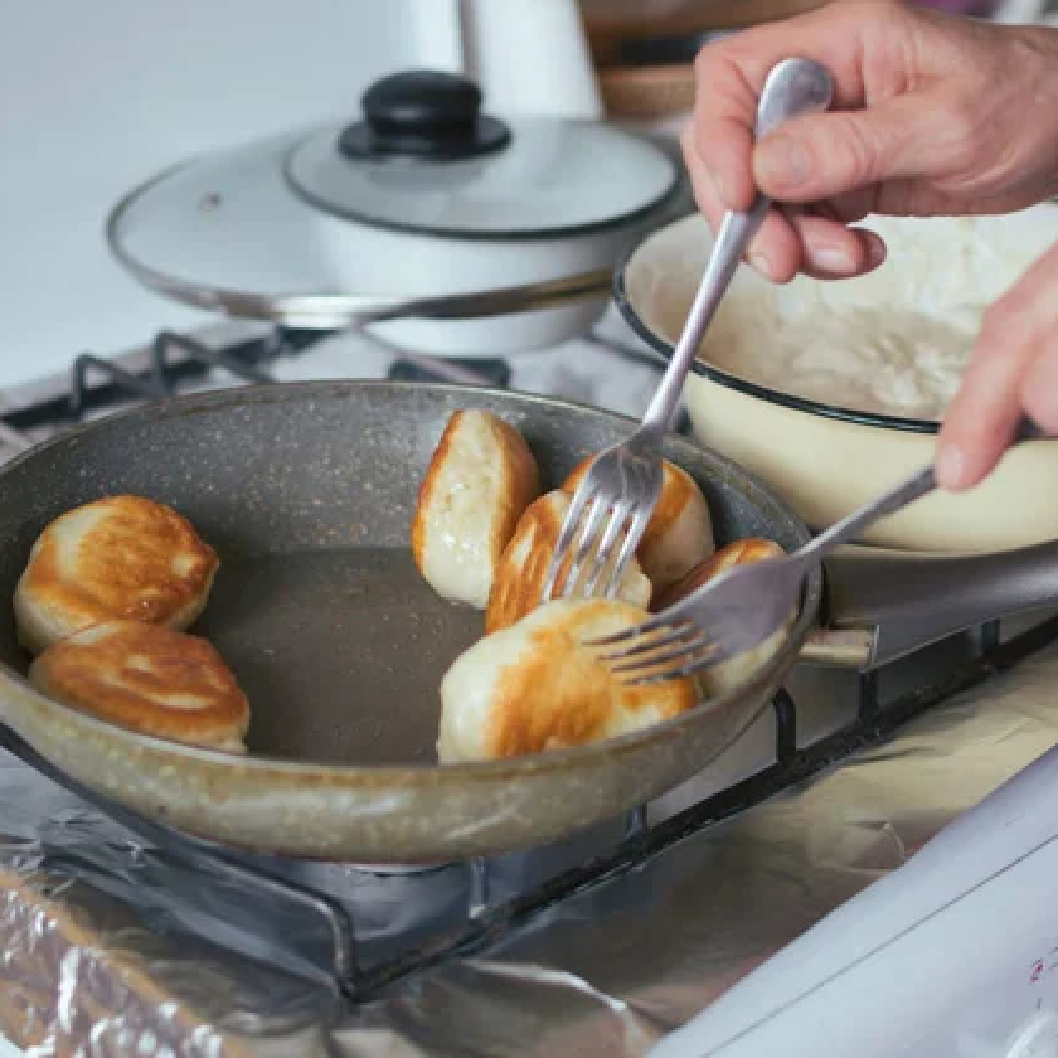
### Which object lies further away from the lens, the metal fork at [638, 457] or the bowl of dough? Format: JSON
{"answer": "bowl of dough"}

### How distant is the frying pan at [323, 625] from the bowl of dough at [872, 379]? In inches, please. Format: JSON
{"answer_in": 9}

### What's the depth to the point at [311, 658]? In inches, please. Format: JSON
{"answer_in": 30}

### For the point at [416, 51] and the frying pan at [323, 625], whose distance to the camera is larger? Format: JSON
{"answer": "point at [416, 51]"}

